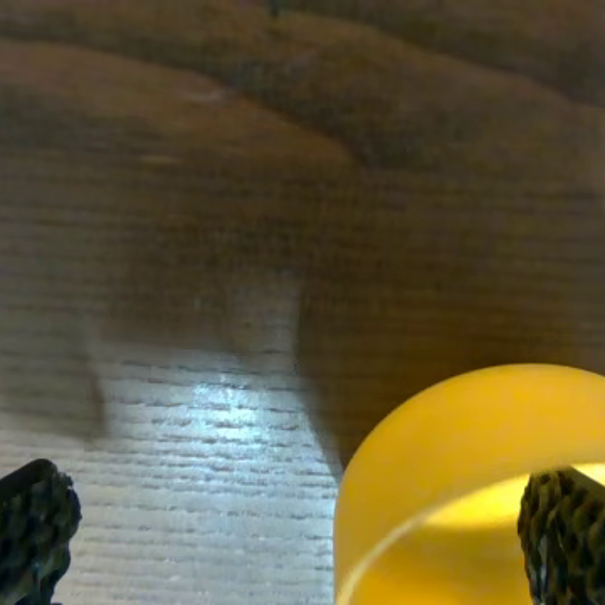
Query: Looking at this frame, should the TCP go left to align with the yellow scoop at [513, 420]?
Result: No.
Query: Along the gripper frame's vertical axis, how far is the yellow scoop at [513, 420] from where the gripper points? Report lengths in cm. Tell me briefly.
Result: Just 2.3 centimeters up.
